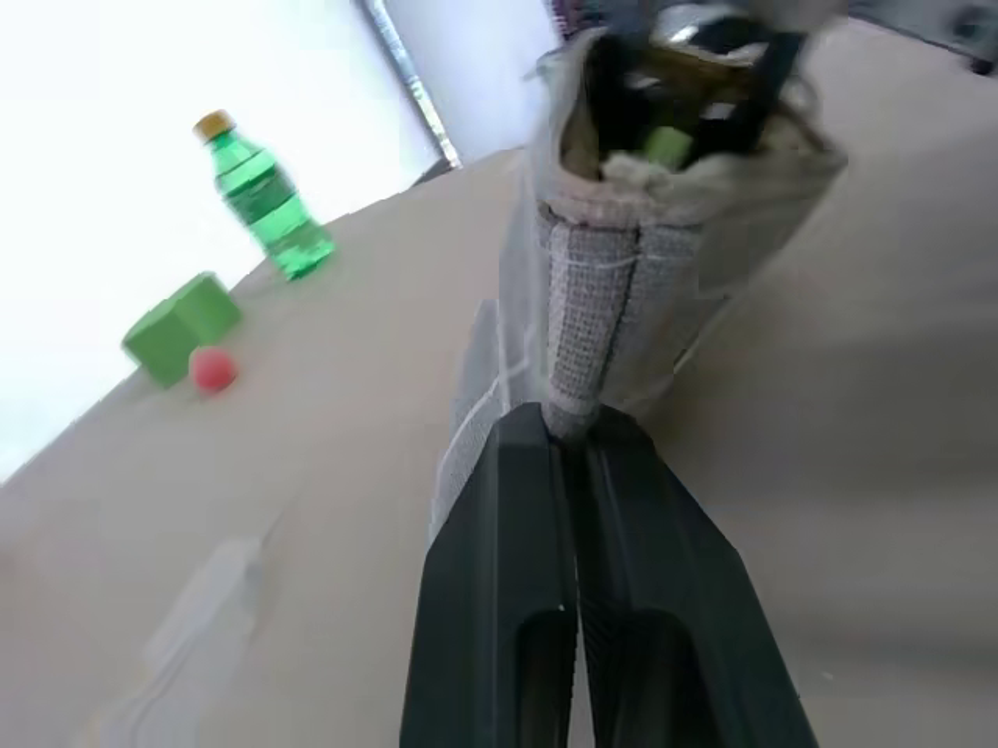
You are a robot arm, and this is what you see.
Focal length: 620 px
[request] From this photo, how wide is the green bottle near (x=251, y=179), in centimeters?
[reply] About 5.9 cm.
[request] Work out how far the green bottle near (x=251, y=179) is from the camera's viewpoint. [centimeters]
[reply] About 57.4 cm.
